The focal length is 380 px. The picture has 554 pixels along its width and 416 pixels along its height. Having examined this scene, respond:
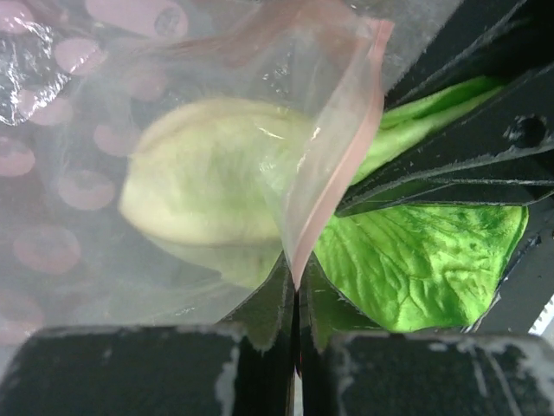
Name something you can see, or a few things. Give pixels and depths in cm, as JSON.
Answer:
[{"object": "pink zipper", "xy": [341, 168], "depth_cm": 10.8}]

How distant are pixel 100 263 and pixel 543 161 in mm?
266

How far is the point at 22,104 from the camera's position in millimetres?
273

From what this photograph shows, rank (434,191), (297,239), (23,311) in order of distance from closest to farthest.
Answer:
(297,239), (434,191), (23,311)

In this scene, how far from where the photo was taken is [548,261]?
352 mm

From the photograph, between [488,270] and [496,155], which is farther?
[488,270]

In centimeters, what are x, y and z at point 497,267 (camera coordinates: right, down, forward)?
(8.8, 2.4, 14.2)

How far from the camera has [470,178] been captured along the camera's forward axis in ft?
0.411

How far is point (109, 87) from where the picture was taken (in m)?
0.281

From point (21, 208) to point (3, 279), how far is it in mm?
49

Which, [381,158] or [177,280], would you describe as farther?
[177,280]

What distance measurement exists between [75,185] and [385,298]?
0.753 ft

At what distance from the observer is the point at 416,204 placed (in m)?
0.149

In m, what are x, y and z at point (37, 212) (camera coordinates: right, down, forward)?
(-0.167, 0.003, 0.273)

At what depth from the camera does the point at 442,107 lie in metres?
0.114

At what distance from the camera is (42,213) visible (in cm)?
27.3

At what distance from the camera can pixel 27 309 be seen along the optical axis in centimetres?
26.6

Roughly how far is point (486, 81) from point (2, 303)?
1.026 ft
